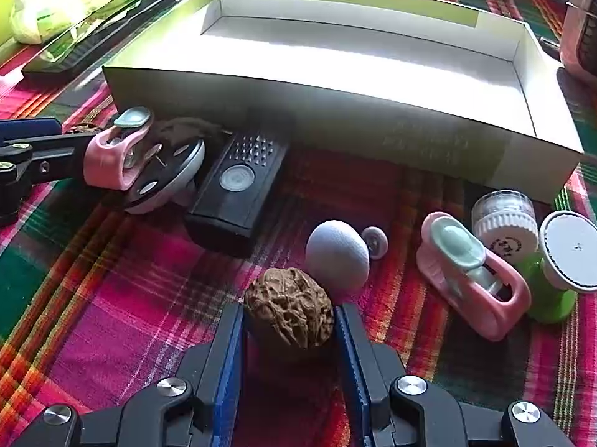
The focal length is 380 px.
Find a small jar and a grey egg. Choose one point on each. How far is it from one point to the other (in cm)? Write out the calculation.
Small jar: at (504, 217), depth ≈ 12.3 cm
Grey egg: at (339, 258), depth ≈ 12.2 cm
Offset across the image ≈ 6.3 cm
Depth offset = 12.3 - 12.2 = 0.1 cm
Total distance = √(offset across the image² + depth offset²) = √(6.3² + 0.1²) = 6.3 cm
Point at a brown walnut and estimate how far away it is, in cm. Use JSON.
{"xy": [287, 315], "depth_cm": 10.8}
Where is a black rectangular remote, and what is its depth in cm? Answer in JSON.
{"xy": [239, 186], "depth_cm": 14.1}
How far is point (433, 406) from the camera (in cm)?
7.0
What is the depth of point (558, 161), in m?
0.136
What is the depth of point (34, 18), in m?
0.278
